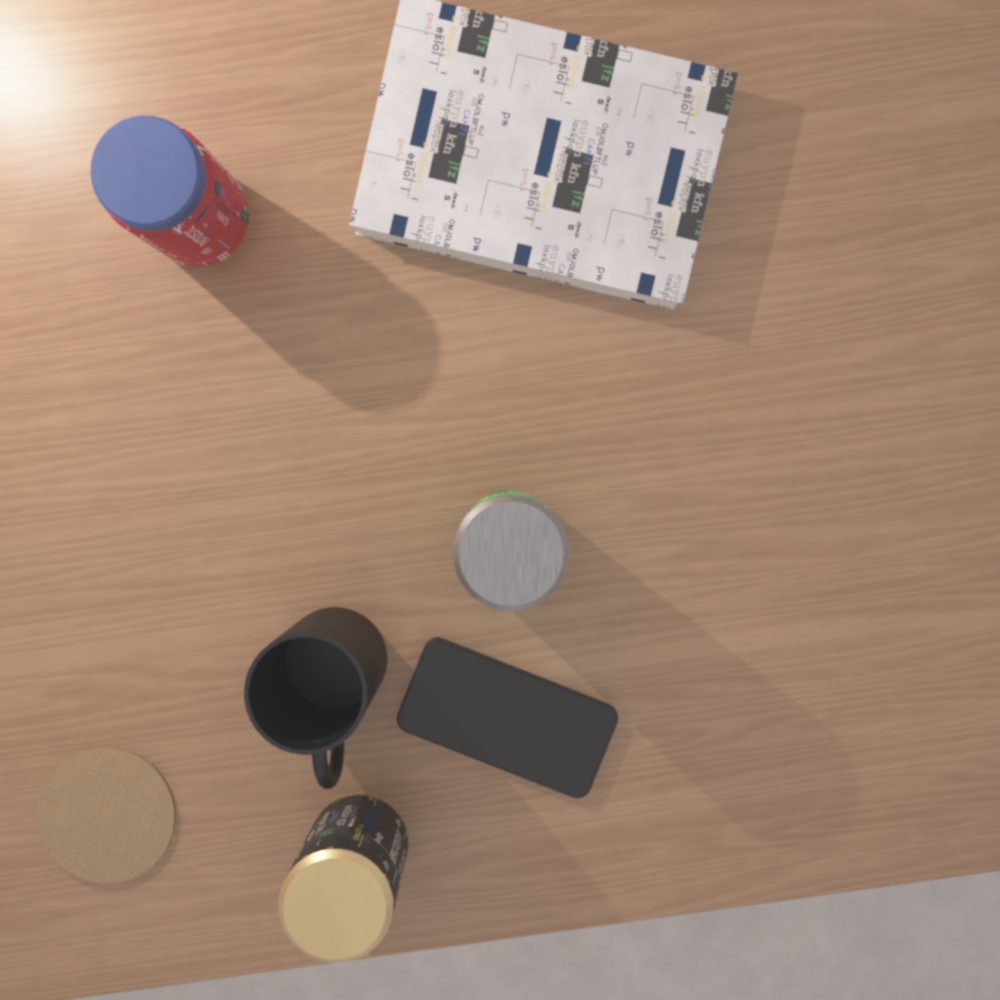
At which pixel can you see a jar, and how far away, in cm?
[169,190], 58.7 cm

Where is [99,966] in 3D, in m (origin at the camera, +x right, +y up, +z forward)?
(-0.304, -0.354, 0.716)

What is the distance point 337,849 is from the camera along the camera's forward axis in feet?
1.987

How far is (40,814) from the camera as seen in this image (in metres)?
0.708

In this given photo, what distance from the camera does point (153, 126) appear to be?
586 millimetres

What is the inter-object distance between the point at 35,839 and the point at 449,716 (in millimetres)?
328

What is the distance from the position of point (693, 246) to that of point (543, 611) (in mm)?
286

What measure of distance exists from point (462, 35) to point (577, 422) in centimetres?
28.4

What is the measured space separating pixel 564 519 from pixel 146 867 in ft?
1.341

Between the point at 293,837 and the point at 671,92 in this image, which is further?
the point at 293,837

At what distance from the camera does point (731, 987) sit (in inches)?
52.91

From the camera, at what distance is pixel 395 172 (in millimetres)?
667

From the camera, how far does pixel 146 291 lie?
0.698 m

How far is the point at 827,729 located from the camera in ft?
2.330

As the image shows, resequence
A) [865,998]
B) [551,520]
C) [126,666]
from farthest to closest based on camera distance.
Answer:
[865,998] > [126,666] > [551,520]

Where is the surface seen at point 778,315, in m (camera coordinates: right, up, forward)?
(0.206, 0.137, 0.699)

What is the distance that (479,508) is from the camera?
0.596 metres

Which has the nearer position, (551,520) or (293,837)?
(551,520)

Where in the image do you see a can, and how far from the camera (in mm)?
[510,551], 595 mm
